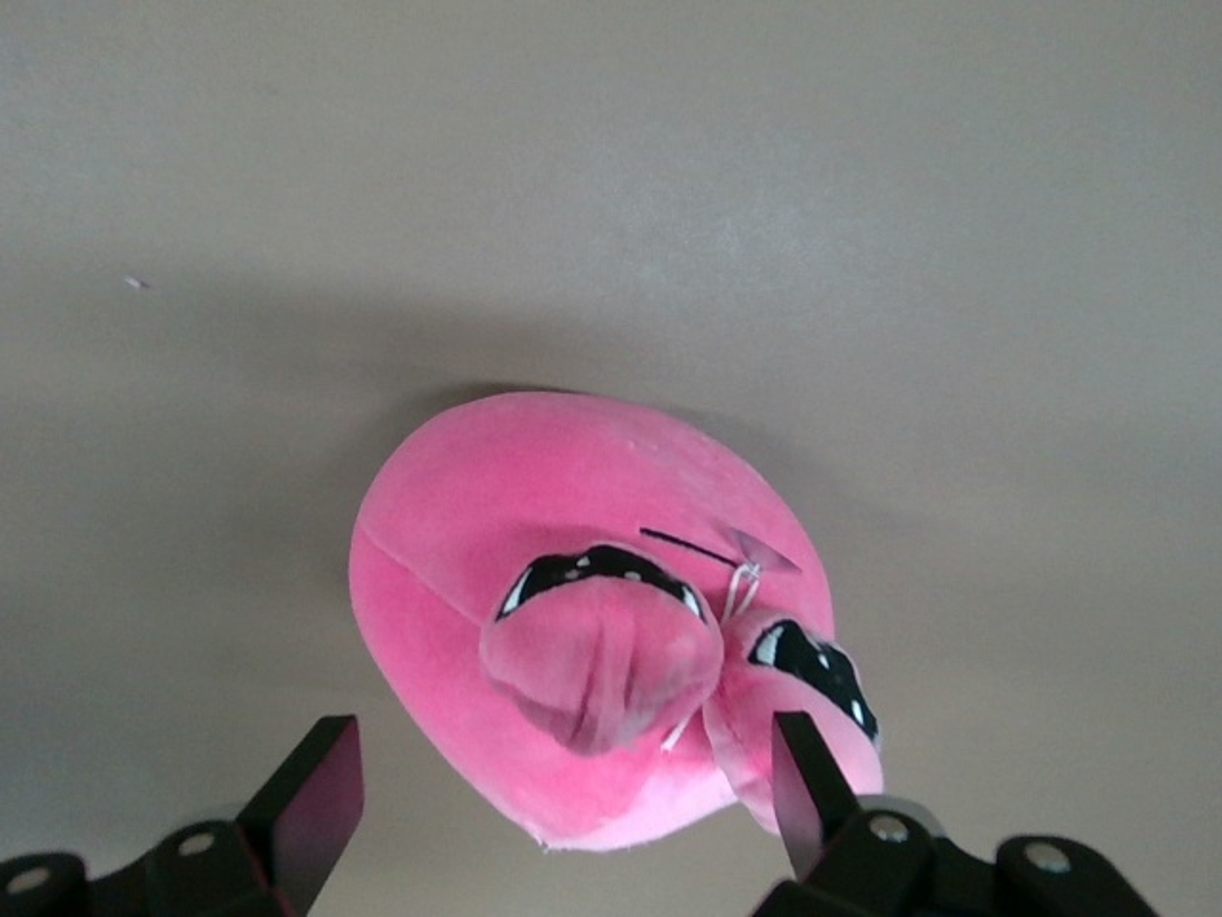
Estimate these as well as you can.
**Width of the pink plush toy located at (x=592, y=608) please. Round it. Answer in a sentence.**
From the image, the width of the pink plush toy located at (x=592, y=608) is estimated at 6 inches.

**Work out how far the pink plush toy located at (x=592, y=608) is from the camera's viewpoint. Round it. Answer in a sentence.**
Measured from the camera, the pink plush toy located at (x=592, y=608) is 7 inches away.

